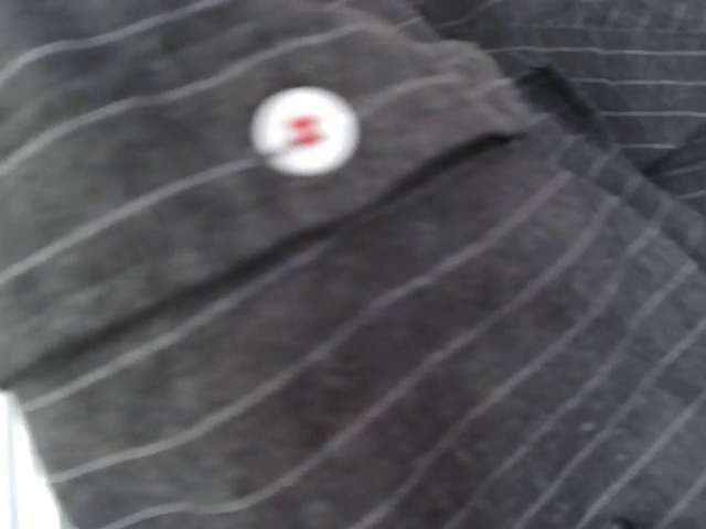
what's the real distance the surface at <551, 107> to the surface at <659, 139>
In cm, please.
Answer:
About 3.9 centimetres.
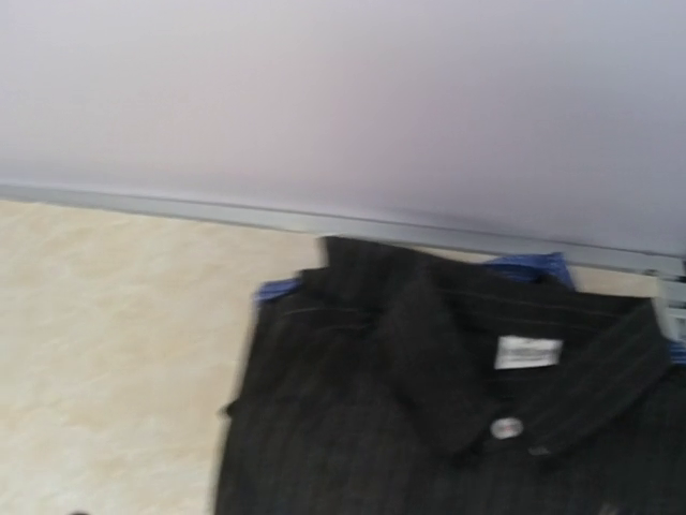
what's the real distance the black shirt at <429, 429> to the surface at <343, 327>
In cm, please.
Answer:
About 7.8 centimetres.
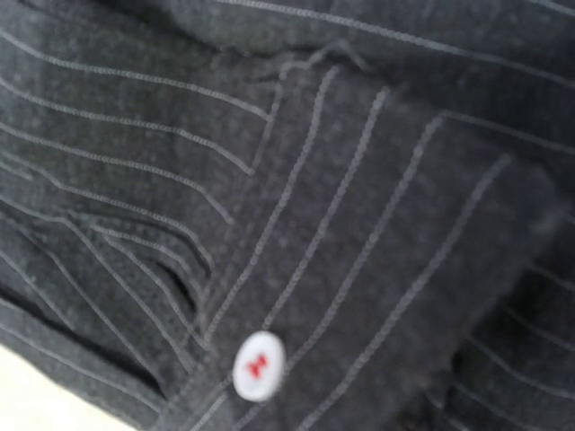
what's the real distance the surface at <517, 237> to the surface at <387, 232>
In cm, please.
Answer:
About 2.5 centimetres.
